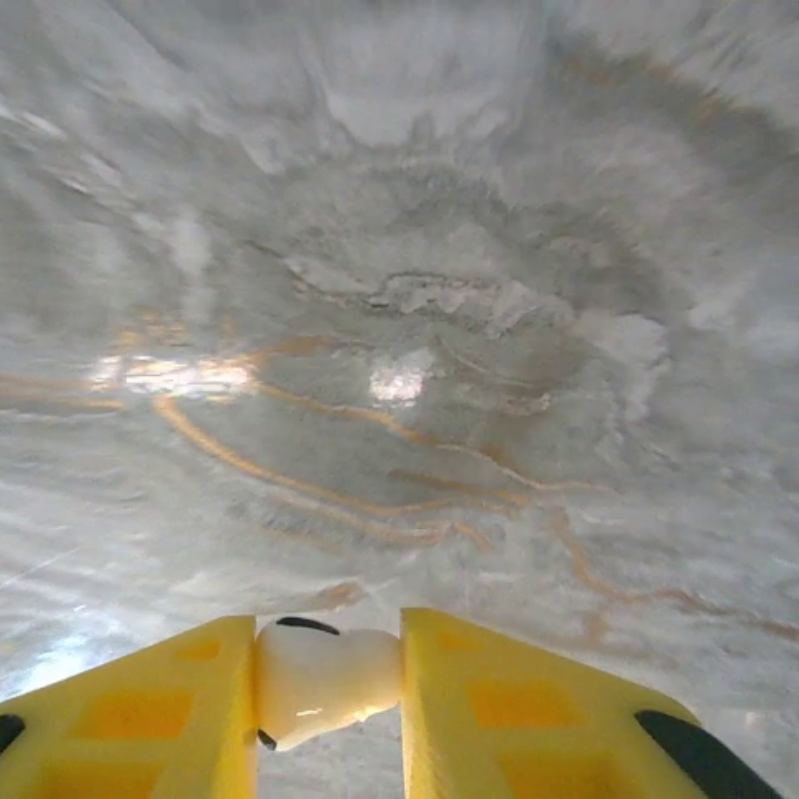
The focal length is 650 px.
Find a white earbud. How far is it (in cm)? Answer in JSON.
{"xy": [325, 678], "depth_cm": 8.4}
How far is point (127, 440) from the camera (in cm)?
11.0
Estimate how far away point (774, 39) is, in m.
0.067
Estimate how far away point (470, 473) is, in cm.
10.3
